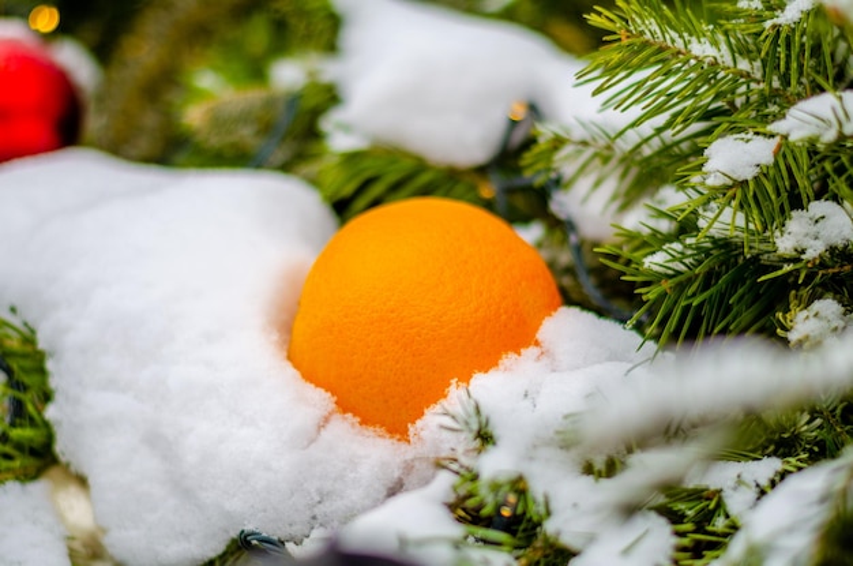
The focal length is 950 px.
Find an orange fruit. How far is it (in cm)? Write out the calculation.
Position in the image: (416, 306)
Edges: (299, 368), (533, 248)
Apparent span = √((533 − 299)² + (368 − 248)²) = 263 px
Real span ≈ 7.3 cm
Distance = focal length × real span ÷ apparent span = 950 × 7.3 ÷ 263 = 26.4 cm
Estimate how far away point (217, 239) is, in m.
0.312
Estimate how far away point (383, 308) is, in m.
0.259
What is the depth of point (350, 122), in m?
0.369
